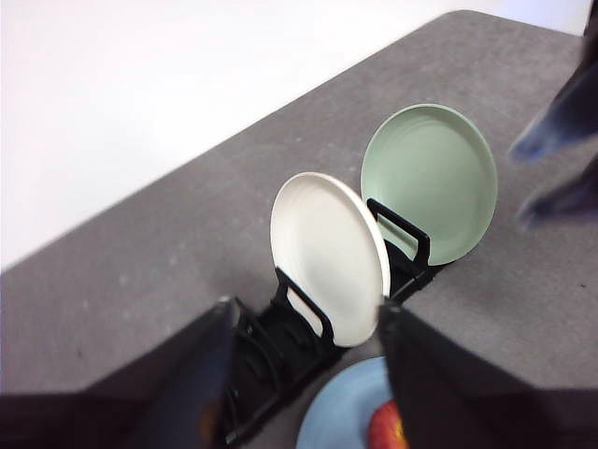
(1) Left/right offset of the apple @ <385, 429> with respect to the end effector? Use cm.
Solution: Right: 1.7 centimetres.
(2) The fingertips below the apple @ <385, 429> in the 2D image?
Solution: No.
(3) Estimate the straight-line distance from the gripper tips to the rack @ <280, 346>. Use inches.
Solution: Roughly 16.2 inches.
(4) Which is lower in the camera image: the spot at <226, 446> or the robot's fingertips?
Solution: The spot at <226, 446>.
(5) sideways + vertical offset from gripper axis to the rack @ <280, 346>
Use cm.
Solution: Left: 3.1 centimetres, then down: 25.3 centimetres.
